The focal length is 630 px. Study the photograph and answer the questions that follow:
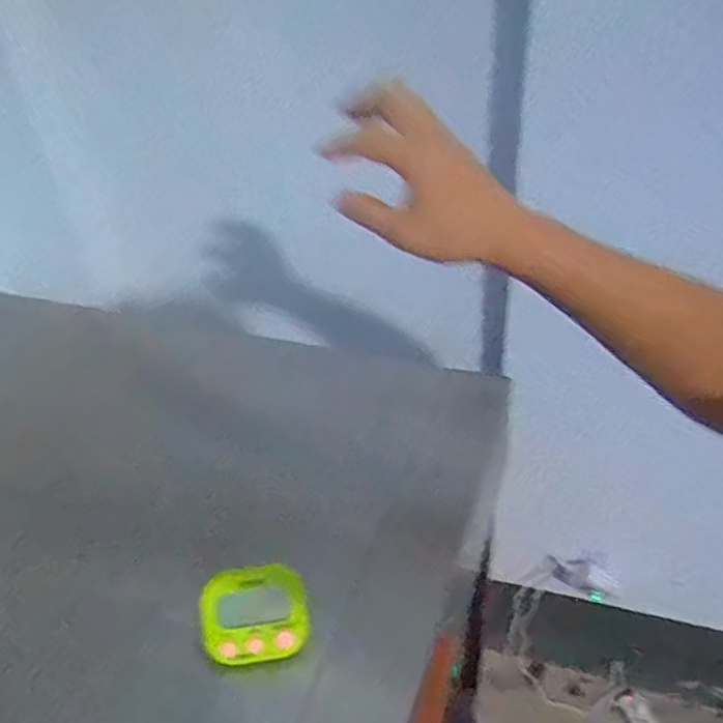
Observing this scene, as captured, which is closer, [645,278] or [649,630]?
[645,278]

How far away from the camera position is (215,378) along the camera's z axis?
3.274ft

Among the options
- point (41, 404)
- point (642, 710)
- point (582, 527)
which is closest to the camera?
point (41, 404)

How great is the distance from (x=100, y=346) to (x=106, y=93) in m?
0.38

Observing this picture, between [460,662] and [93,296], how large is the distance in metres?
0.74

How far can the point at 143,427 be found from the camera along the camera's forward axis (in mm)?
997

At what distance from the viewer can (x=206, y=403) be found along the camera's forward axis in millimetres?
1026

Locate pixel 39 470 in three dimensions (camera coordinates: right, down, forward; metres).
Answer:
(-0.480, 0.163, 0.944)

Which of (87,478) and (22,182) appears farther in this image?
(87,478)

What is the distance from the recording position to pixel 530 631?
1.53 metres

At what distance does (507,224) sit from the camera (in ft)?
1.47

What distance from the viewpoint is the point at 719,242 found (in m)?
0.87

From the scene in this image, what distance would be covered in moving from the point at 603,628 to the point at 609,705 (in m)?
0.17

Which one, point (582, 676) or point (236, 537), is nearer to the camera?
point (236, 537)

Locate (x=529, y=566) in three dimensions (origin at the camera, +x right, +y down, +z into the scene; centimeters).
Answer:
(36.9, 44.9, 138.9)

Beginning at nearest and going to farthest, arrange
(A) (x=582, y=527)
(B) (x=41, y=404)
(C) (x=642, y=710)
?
(B) (x=41, y=404)
(A) (x=582, y=527)
(C) (x=642, y=710)

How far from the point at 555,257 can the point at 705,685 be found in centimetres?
143.1

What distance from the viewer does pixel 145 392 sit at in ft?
3.33

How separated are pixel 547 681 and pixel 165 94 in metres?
1.49

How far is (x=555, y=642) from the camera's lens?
1523 millimetres

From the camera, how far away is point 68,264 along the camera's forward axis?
93.2cm

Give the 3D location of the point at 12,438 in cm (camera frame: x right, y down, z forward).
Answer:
(-51.2, 11.3, 92.9)

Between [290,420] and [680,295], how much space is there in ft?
2.06
